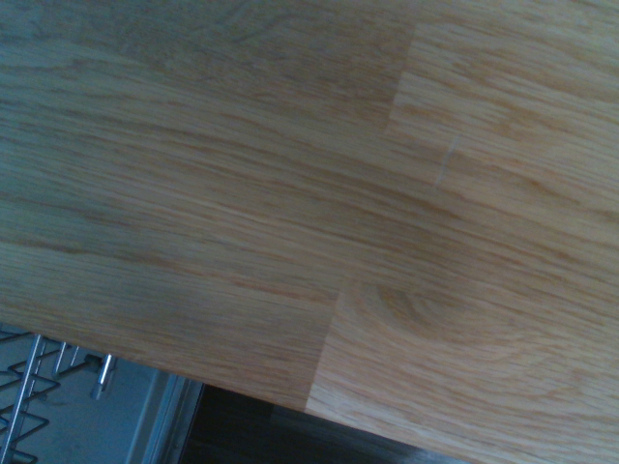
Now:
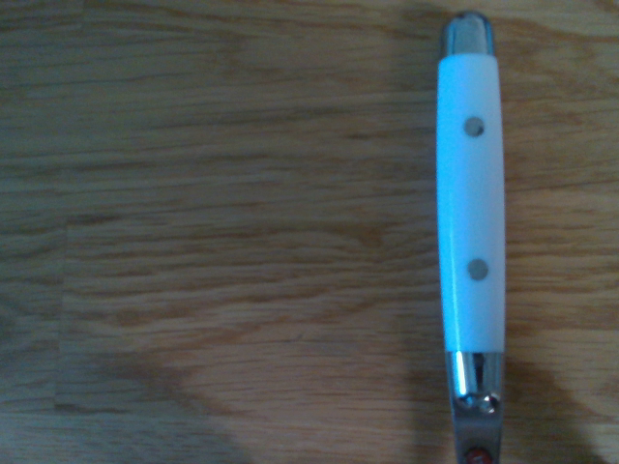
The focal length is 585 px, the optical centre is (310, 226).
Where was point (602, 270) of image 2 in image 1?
out of view
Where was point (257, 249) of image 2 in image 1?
out of view
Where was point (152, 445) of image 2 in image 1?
out of view
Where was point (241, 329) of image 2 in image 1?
out of view
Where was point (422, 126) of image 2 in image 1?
out of view
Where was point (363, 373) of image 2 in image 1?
out of view
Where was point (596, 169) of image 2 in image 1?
out of view
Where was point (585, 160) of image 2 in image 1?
out of view
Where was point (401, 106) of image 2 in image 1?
out of view
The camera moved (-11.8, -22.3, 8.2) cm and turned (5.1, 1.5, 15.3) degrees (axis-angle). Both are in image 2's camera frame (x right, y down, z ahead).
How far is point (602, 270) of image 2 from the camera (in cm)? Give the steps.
Match in image 1: out of view, so can't triangulate
Depth by eye ≈ 15.0 cm
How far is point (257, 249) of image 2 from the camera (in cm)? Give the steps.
Match in image 1: out of view, so can't triangulate
Depth by eye ≈ 15.2 cm
